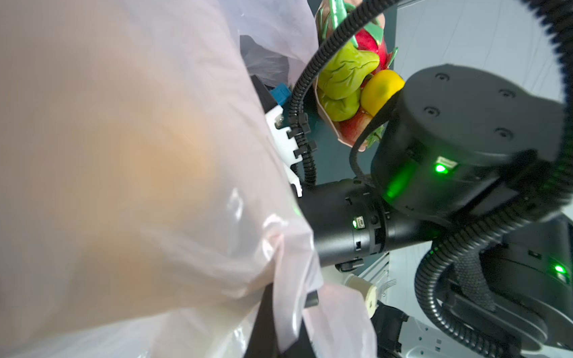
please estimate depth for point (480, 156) 108 millimetres
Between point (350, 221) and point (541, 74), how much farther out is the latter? 347 millimetres
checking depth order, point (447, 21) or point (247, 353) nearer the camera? point (247, 353)
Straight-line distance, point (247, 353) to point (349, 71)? 293 millimetres
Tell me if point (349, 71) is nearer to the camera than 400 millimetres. yes
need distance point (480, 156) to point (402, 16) 757 millimetres
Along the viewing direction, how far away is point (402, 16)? 667 millimetres
